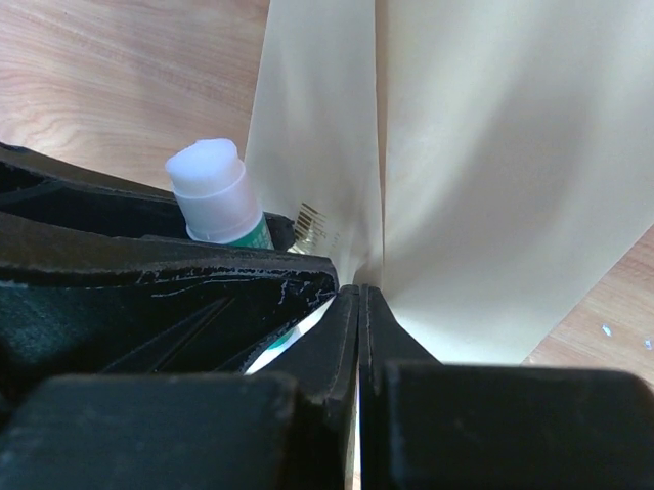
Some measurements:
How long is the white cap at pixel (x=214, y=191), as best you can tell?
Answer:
2.4 centimetres
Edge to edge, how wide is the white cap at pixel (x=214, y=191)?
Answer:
1.7 centimetres
